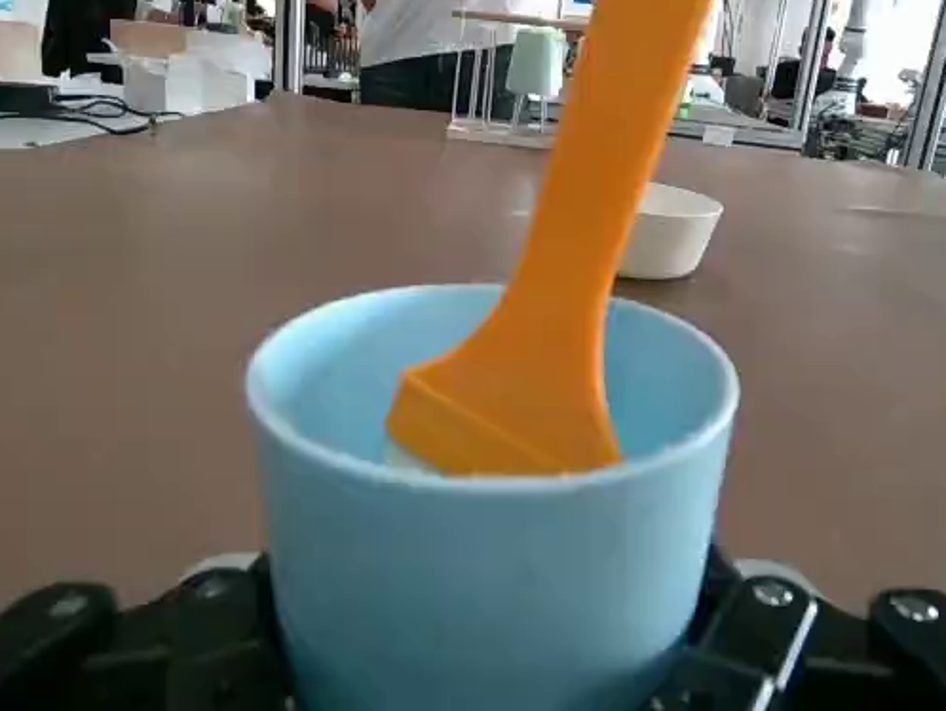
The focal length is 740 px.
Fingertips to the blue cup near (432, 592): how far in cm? 8.0 centimetres
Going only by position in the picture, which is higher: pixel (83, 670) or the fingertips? the fingertips
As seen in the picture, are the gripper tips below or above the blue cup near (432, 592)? above
